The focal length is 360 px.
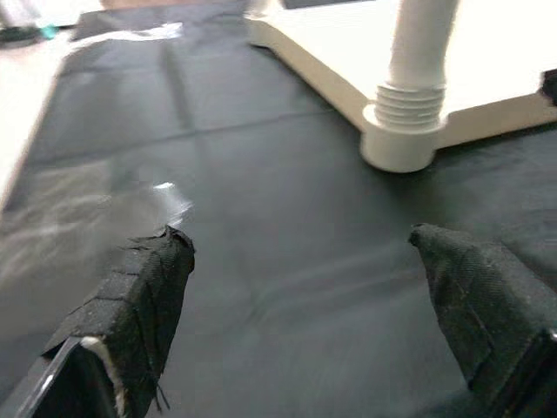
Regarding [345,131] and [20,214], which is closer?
[20,214]

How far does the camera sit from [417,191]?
247 millimetres

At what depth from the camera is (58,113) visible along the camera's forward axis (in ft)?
1.15

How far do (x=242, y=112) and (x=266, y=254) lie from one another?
181 millimetres

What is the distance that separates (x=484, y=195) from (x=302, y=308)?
6.21 inches

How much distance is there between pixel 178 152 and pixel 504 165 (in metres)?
0.26

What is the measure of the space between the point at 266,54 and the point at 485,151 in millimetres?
298

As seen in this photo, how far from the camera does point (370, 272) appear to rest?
7.78 inches

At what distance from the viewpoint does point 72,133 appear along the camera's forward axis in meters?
0.32

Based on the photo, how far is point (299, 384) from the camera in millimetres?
154

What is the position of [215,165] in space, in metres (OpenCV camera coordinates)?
(-0.049, -0.032, 0.278)

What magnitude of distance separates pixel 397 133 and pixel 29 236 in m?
0.25

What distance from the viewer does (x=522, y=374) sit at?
0.06 meters

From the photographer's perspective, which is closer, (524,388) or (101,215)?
(524,388)

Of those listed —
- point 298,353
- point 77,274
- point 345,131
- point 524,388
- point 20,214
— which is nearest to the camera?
point 524,388

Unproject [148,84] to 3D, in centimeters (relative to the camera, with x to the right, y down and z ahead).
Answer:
(-14.6, -13.8, 39.8)

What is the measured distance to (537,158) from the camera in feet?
0.89

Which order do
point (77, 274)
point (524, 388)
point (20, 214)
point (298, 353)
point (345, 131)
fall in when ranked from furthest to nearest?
point (345, 131) → point (20, 214) → point (77, 274) → point (298, 353) → point (524, 388)

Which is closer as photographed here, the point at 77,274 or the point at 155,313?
the point at 155,313

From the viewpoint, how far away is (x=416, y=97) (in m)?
0.23

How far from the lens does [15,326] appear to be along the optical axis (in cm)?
17.5

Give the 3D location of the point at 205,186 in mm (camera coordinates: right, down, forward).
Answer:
(-52, -14, 259)

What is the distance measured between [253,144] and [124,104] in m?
0.16
